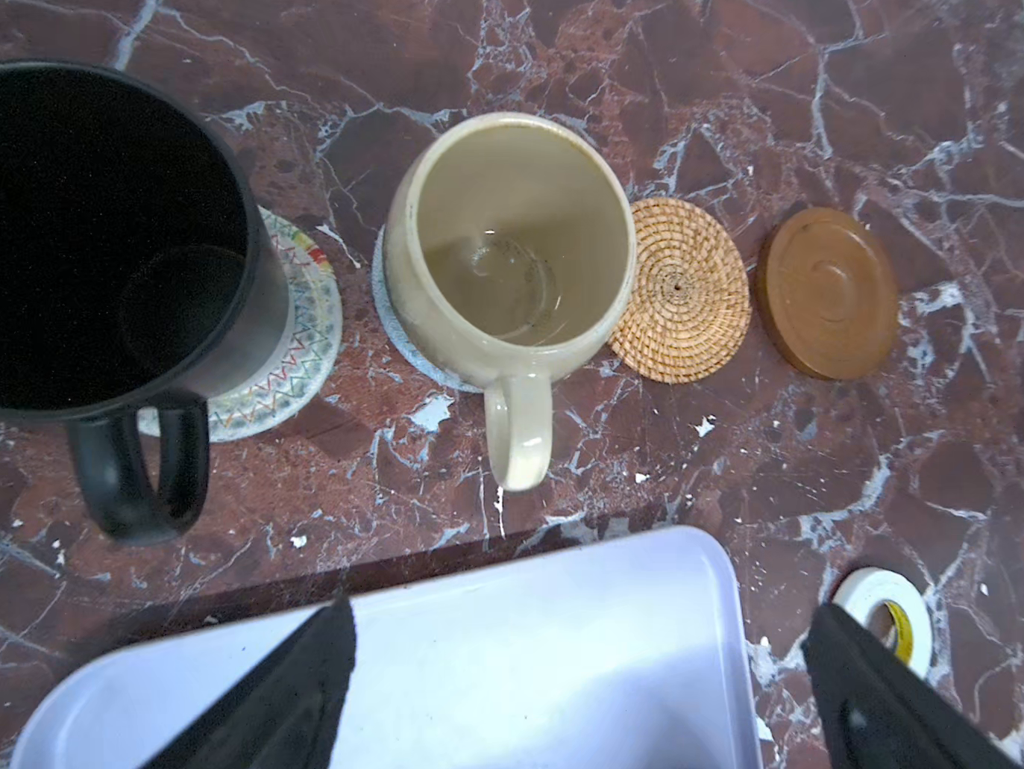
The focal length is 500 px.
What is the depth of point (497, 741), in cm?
24.0
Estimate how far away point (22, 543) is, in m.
0.200
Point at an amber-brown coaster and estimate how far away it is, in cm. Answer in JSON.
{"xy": [829, 294], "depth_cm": 33.6}
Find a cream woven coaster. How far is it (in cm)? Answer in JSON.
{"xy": [307, 335], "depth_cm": 23.6}
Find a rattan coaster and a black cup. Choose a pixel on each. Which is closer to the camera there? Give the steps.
Rattan coaster: at (682, 290), depth ≈ 30.5 cm
Black cup: at (50, 234), depth ≈ 16.9 cm
Compare the depths: 16.9 < 30.5
Closer to the camera: black cup
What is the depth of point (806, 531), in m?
0.313
